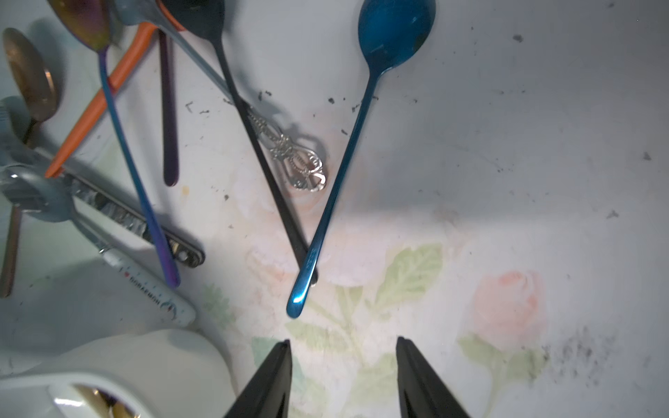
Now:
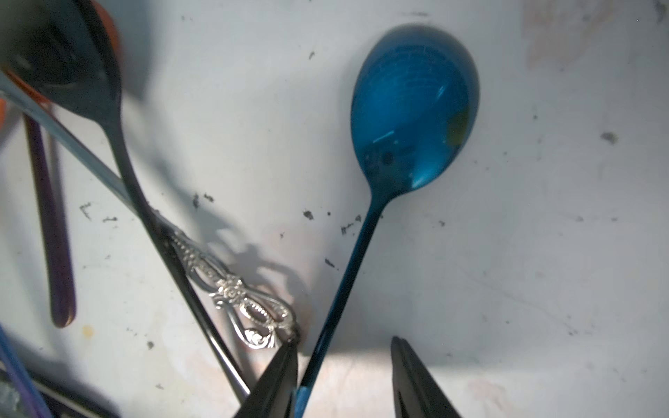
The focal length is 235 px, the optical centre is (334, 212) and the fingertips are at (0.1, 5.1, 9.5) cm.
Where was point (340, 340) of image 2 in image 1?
[350, 184]
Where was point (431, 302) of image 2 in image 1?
[409, 154]
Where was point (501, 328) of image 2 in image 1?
[453, 170]
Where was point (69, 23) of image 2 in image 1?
out of view
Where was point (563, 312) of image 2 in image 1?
[493, 157]
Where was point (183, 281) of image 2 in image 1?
[254, 141]
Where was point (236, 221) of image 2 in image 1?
[285, 107]
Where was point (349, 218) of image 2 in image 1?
[357, 101]
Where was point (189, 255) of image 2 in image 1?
[258, 123]
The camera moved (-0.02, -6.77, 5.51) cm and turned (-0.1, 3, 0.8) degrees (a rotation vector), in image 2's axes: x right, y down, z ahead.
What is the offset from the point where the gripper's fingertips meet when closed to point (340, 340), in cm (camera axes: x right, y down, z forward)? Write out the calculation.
In image 1: (350, 184)
Lens distortion: small
Without the rotation = (350, 184) rotated by (0.1, -3, -0.8) degrees = (337, 184)
Parallax in y = 184 - 340 = -156 px
Pixels from centre = 184 - 212 = -28 px
Depth = (focal length · move down - pixels from centre · move ahead) / parallax = (235 · (-6.77) - (-28) · 5.51) / (-156) = (-1590.95 - (-154.28)) / (-156) = -1436.67 / (-156) = 9.2 cm
Right of the camera ≈ 0.3 cm
Down from the camera ≈ 4.7 cm
From the fingertips = (right, down, depth) - fingertips = (0.3, 4.7, 9.2) - (0.1, 5.1, 9.5) = (0.2, -0.4, -0.3) cm
Between the fingers? yes
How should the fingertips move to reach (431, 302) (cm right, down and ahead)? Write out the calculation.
In image 1: (409, 154)
Lens distortion: small, but non-square pixels can throw off triangulation
Depth ≈ 9.3 cm
Right of the camera ≈ 3.9 cm
Down from the camera ≈ 3.3 cm
From the fingertips = (right, down, depth) - fingertips = (3.9, 3.3, 9.3) - (0.1, 5.1, 9.5) = (3.8, -1.8, -0.2) cm
Between the fingers? maybe
